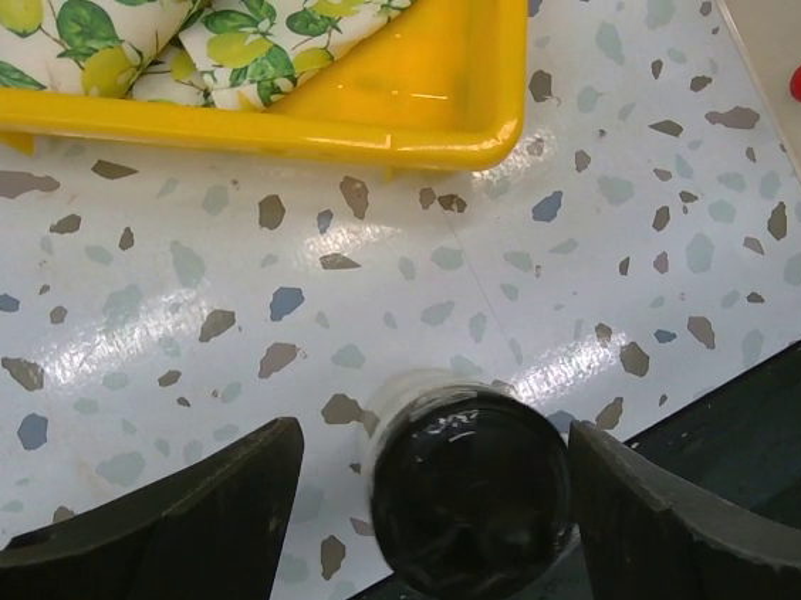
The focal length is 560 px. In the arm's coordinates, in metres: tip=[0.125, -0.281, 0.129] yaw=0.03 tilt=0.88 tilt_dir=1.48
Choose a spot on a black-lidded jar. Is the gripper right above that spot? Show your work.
Black-lidded jar: at (465, 467)
Where the gripper would land: (431, 435)
Offset right in the picture ≈ 0.010 m
Offset up in the picture ≈ -0.009 m
Picture right, in the arm's axes = (cos(yaw), sin(yaw)) = (cos(0.03), sin(0.03)) = (1.000, 0.030)
Picture up, in the arm's axes = (-sin(yaw), cos(yaw)) = (-0.030, 1.000)
Move = offset right * picture right + offset up * picture up = 0.010 * (1.000, 0.030) + (-0.009) * (-0.030, 1.000) = (0.010, -0.009) m
Target = tip + move = (0.125, -0.281) + (0.010, -0.009) = (0.135, -0.290) m
Distance to move = sqrt(0.010^2 + (-0.009)^2) = 0.013 m
Lined up (within 0.02 m)? 0.013 < 0.02, so yes
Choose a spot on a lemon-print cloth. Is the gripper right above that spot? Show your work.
Lemon-print cloth: at (253, 48)
Where the gripper would land: (431, 435)
Offset right in the picture ≈ -0.067 m
Offset up in the picture ≈ 0.152 m
Picture right, in the arm's axes = (cos(yaw), sin(yaw)) = (cos(0.03), sin(0.03)) = (1.000, 0.030)
Picture up, in the arm's axes = (-sin(yaw), cos(yaw)) = (-0.030, 1.000)
Move = offset right * picture right + offset up * picture up = -0.067 * (1.000, 0.030) + 0.152 * (-0.030, 1.000) = (-0.072, 0.150) m
Target = tip + move = (0.125, -0.281) + (-0.072, 0.150) = (0.053, -0.131) m
Distance to move = sqrt((-0.072)^2 + 0.150^2) = 0.166 m
Lined up (within 0.02 m)? 0.166 >= 0.02, so no
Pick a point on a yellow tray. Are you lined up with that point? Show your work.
Yellow tray: at (428, 95)
Where the gripper would land: (431, 435)
Offset right in the picture ≈ 0.008 m
Offset up in the picture ≈ 0.147 m
Picture right, in the arm's axes = (cos(yaw), sin(yaw)) = (cos(0.03), sin(0.03)) = (1.000, 0.030)
Picture up, in the arm's axes = (-sin(yaw), cos(yaw)) = (-0.030, 1.000)
Move = offset right * picture right + offset up * picture up = 0.008 * (1.000, 0.030) + 0.147 * (-0.030, 1.000) = (0.004, 0.147) m
Target = tip + move = (0.125, -0.281) + (0.004, 0.147) = (0.129, -0.134) m
Distance to move = sqrt(0.004^2 + 0.147^2) = 0.147 m
Lined up (within 0.02 m)? 0.147 >= 0.02, so no
